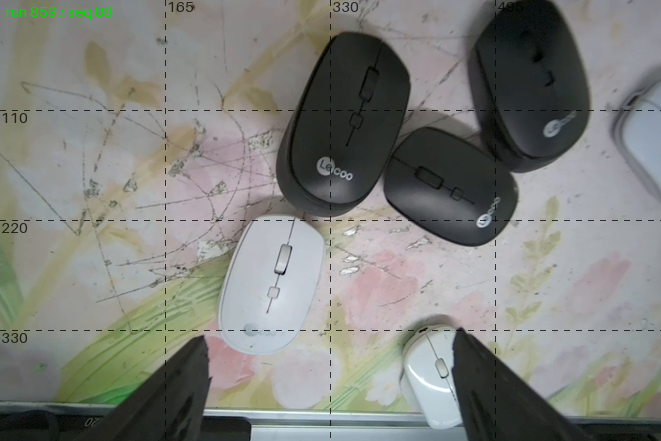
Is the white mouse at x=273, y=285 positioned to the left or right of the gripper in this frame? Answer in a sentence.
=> To reach the white mouse at x=273, y=285, the hand has to go left.
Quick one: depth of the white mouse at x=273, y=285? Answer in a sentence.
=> In this image, the depth of the white mouse at x=273, y=285 is roughly 16.2cm.
